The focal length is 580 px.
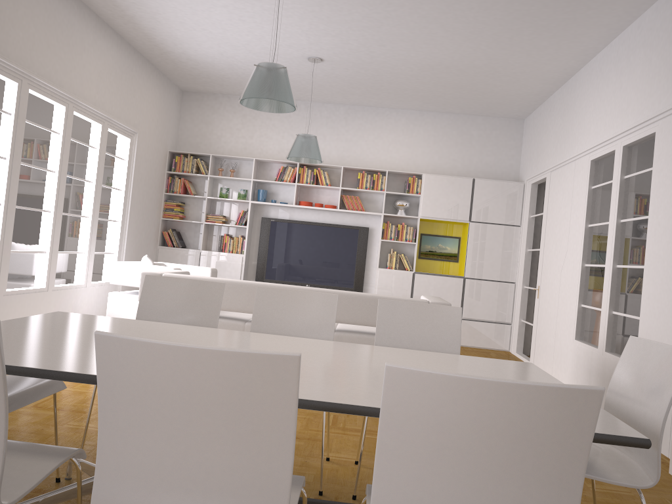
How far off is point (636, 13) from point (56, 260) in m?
6.00

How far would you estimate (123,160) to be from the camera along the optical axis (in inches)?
293

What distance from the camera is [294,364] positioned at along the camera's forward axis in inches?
50.8

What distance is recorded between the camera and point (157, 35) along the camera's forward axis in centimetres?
680

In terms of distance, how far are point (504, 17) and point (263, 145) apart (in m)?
4.66

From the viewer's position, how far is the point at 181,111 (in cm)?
924

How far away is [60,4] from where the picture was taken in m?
5.64

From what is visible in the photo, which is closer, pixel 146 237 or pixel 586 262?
pixel 586 262

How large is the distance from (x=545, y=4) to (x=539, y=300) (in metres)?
3.61

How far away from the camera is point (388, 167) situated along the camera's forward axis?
9.03m

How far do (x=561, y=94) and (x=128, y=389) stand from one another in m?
7.03

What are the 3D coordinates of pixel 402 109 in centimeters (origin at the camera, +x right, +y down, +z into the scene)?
(103, -203, 903)

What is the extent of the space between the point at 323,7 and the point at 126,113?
123 inches

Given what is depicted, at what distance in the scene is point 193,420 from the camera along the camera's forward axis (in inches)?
52.2

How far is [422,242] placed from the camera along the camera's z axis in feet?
29.1

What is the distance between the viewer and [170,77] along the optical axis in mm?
8521

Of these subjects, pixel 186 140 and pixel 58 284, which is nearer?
pixel 58 284

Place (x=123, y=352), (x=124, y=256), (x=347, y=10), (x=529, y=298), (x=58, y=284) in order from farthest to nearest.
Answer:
1. (x=529, y=298)
2. (x=124, y=256)
3. (x=58, y=284)
4. (x=347, y=10)
5. (x=123, y=352)

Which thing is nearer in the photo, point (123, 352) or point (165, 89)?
point (123, 352)

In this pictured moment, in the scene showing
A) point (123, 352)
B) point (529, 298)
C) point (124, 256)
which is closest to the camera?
point (123, 352)

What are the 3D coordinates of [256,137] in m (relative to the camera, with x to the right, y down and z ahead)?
(-1.26, -1.61, 9.17)

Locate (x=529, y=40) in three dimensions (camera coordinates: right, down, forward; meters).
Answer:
(1.95, -2.01, 5.88)

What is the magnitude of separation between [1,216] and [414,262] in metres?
5.41
